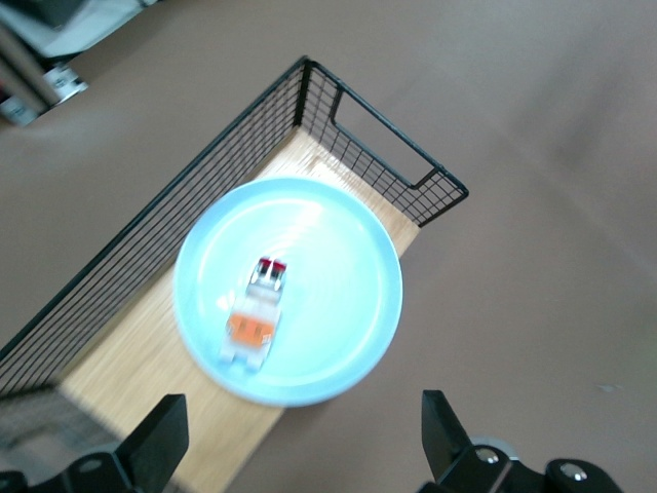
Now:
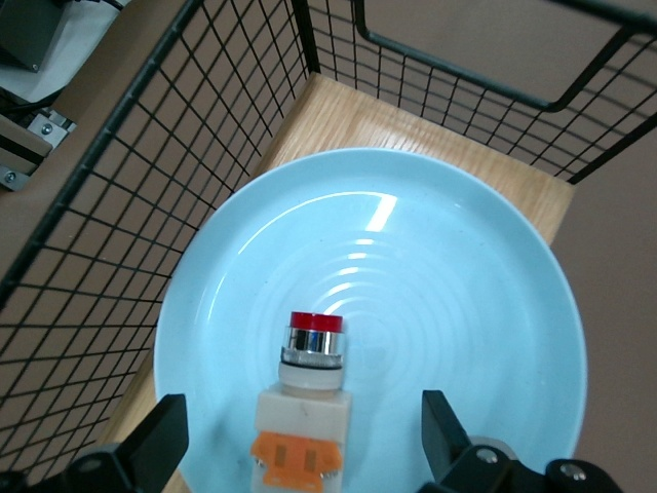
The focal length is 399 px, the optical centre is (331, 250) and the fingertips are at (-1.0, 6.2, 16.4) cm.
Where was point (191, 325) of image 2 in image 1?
[198, 252]
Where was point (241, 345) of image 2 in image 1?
[226, 270]
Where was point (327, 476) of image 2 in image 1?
[265, 340]
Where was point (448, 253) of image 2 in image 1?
[349, 246]
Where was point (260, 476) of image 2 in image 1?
[229, 335]
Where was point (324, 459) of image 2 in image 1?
[265, 332]
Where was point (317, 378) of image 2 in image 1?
[268, 293]
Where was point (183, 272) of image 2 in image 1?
[202, 221]
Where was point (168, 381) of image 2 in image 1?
[182, 279]
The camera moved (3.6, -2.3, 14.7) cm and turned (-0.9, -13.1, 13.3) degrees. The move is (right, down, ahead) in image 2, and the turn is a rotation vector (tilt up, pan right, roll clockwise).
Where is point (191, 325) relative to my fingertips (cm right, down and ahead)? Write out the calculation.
In image 1: (198, 252)
Lens distortion: small
Corrected for the turn = (198, 252) rotated by (0.9, 13.1, -13.3) degrees = (296, 265)
Parallax in x = 296 − 191 = 105 px
Pixels from centre = 296 − 331 = -35 px
Depth = (focal length × move right − pixels from centre × move ahead) / parallax = (399 × 3.6 − (-35) × 14.7) / 105 = (1436.4 − (-514.5)) / 105 = 1950.9 / 105 = 18.6 cm
Right of the camera = (x − centre x) × depth / focal length = (191 − 331) × 18.6 / 399 = -6.5 cm
Down from the camera = (y − centre y) × depth / focal length = (325 − 250) × 18.6 / 399 = 3.5 cm
Offset = (right, down, depth) − fingertips = (-6.5, 3.5, 18.6) − (-1.0, 6.2, 16.4) = (-5.5, -2.7, 2.2) cm
Between the fingers? no
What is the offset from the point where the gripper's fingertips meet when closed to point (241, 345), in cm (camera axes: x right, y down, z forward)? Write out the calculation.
In image 1: (226, 270)
Lens distortion: small
Corrected for the turn = (226, 270) rotated by (0.9, 13.1, -13.3) degrees = (325, 276)
Parallax in x = 325 − 241 = 84 px
Pixels from centre = 325 − 331 = -6 px
Depth = (focal length × move right − pixels from centre × move ahead) / parallax = (399 × 3.6 − (-6) × 14.7) / 84 = (1436.4 − (-88.2)) / 84 = 1524.6 / 84 = 18.1 cm
Right of the camera = (x − centre x) × depth / focal length = (241 − 331) × 18.1 / 399 = -4.1 cm
Down from the camera = (y − centre y) × depth / focal length = (345 − 250) × 18.1 / 399 = 4.3 cm
Offset = (right, down, depth) − fingertips = (-4.1, 4.3, 18.1) − (-1.0, 6.2, 16.4) = (-3.1, -1.9, 1.7) cm
Between the fingers? no
